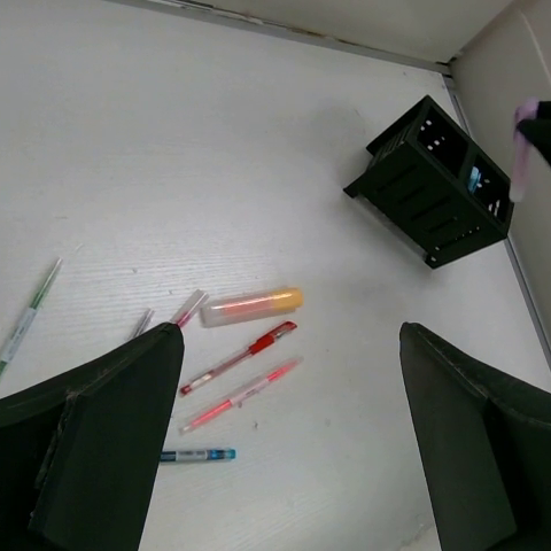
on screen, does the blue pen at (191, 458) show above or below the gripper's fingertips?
The blue pen at (191, 458) appears below the gripper's fingertips in the image.
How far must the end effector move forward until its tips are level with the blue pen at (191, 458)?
0.053 m forward.
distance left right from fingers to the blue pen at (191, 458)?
From here, 0.102 m left.
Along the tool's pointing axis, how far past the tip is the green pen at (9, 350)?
Roughly 0.108 m ahead of the tips.
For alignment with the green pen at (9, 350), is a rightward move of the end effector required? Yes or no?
no
